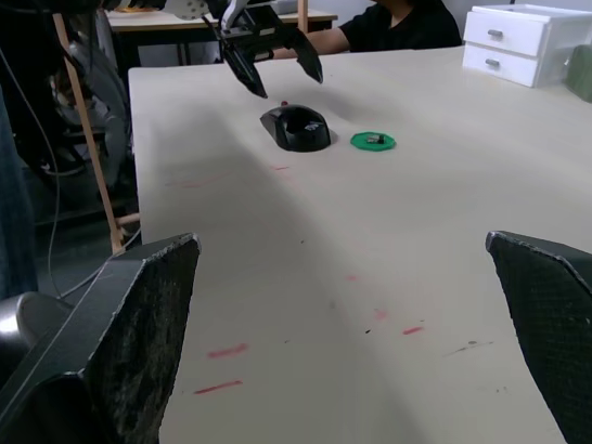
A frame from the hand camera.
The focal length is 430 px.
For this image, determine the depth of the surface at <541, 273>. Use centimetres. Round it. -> approximately 8 cm
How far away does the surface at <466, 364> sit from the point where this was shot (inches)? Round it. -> approximately 8 in
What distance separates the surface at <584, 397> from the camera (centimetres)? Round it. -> approximately 7 cm
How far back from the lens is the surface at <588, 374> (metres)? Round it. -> approximately 0.07 m
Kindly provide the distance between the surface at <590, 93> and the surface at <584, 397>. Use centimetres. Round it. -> approximately 72 cm
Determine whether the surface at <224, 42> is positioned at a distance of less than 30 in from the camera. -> yes
